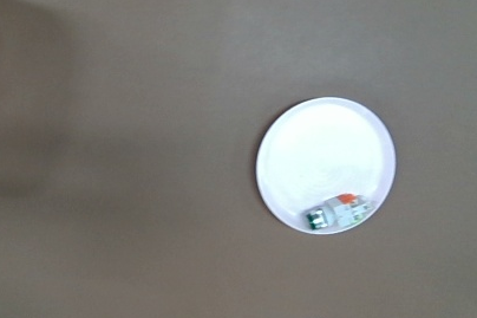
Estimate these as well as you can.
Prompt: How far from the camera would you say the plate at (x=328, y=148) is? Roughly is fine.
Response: 62 centimeters

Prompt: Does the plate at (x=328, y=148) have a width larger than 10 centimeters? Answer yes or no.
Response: yes

